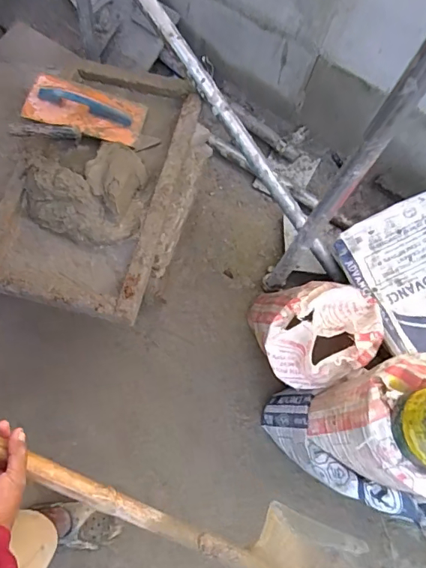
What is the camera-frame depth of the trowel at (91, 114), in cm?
120.3
